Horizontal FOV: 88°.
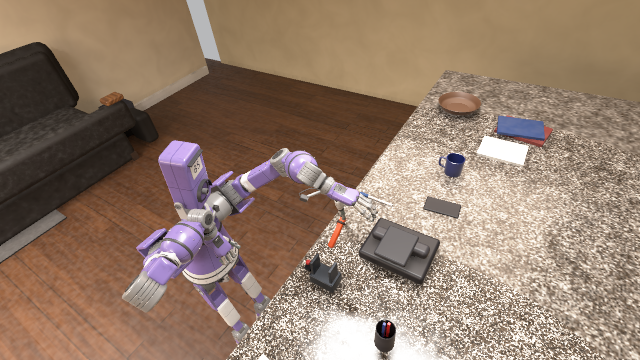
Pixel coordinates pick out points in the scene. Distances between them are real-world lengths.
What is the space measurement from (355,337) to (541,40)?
11.309 feet

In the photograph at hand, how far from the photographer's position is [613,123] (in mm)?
1958

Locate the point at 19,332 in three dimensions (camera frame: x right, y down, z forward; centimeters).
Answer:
(-225.3, 114.3, 251.1)

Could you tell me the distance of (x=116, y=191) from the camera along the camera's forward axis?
3614mm

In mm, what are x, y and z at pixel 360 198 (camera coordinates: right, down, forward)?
(133, 61, 1097)

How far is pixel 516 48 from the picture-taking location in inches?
133.34

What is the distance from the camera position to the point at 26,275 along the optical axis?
289.2cm

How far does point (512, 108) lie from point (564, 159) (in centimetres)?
52.7

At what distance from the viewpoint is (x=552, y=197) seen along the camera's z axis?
1.581 metres

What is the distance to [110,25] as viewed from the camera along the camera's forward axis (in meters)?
4.235

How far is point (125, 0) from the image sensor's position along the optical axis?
4.291 metres

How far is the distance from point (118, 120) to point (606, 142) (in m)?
4.179

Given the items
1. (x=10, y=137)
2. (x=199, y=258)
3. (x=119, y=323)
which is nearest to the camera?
(x=199, y=258)

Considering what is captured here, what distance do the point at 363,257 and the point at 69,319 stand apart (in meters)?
2.506

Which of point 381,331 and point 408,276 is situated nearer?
point 381,331

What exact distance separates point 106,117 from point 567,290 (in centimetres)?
402.7

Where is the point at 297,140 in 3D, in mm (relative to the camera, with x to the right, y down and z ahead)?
(-271, -476, 4041)

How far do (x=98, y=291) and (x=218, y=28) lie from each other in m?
4.371

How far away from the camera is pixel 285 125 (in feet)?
14.125

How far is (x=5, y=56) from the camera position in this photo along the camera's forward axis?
3327 millimetres

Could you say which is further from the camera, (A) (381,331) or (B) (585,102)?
(B) (585,102)

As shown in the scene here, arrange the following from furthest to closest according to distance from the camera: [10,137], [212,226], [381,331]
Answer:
[10,137] → [212,226] → [381,331]

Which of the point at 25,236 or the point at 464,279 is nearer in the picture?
the point at 464,279
